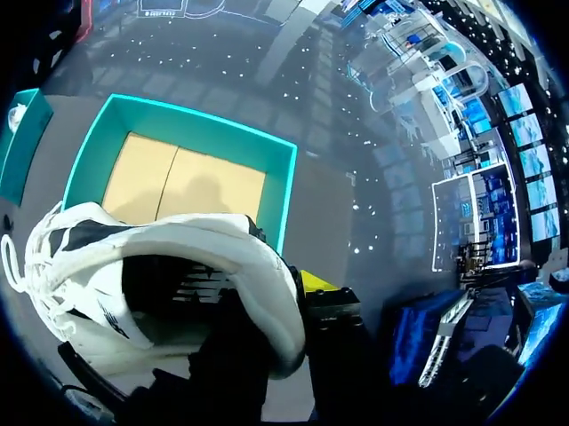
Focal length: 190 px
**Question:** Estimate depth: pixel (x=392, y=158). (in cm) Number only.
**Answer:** 76.0

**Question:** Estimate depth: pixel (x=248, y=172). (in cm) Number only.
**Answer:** 41.3

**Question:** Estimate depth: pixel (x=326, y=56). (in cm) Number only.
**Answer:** 67.9

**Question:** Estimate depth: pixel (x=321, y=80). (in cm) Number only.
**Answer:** 61.6

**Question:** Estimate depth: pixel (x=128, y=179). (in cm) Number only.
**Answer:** 28.6

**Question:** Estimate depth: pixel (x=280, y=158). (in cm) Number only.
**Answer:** 35.5

